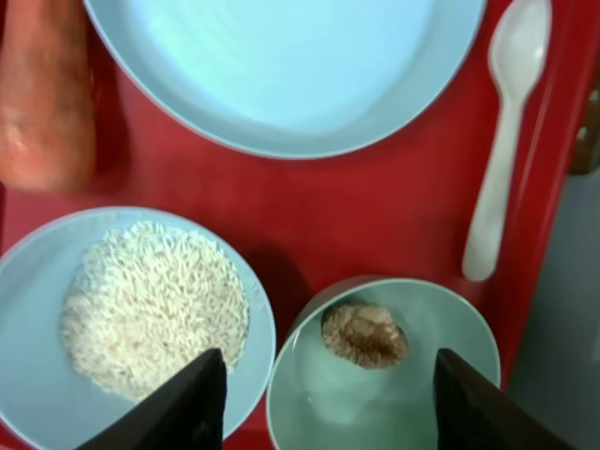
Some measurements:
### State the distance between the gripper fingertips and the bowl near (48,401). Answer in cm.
16.6 centimeters

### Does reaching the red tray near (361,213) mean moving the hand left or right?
Right

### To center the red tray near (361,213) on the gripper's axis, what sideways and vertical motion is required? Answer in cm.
Right 1.6 centimeters, down 2.0 centimeters

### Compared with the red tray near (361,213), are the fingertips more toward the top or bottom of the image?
Bottom

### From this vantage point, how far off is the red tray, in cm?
22.5 centimeters

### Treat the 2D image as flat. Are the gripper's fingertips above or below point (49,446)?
Above

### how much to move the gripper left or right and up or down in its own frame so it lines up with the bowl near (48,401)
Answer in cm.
Left 13.1 centimeters, down 8.2 centimeters

